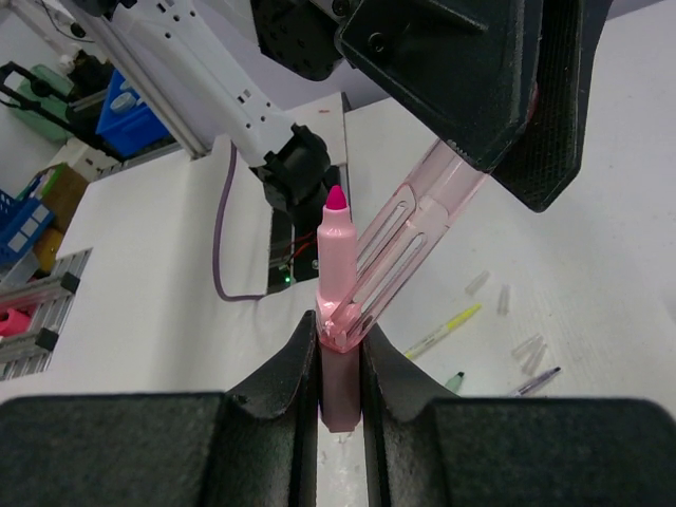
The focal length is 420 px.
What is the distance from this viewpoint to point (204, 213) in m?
0.704

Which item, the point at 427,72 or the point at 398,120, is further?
the point at 398,120

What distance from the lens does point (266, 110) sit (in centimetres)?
44.5

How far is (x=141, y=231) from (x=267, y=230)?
10.75 inches

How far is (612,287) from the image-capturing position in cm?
40.9

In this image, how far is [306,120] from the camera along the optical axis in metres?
0.746

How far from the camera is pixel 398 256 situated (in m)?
0.110

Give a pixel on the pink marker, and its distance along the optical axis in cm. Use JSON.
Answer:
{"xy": [335, 264], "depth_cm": 11.1}

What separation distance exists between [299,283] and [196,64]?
27.7 centimetres

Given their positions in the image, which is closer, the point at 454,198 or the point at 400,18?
the point at 454,198

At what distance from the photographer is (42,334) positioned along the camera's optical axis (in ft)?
2.111

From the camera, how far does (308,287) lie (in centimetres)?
53.4

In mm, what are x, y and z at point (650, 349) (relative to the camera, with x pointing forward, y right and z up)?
(368, 273, -80)

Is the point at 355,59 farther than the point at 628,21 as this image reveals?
No

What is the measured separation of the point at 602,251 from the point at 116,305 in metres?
0.675

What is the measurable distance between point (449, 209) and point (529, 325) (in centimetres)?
36.2

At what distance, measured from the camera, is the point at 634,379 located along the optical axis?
36.0 centimetres

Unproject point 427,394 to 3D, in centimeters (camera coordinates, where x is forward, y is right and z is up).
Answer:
(8.0, 1.6, -2.6)
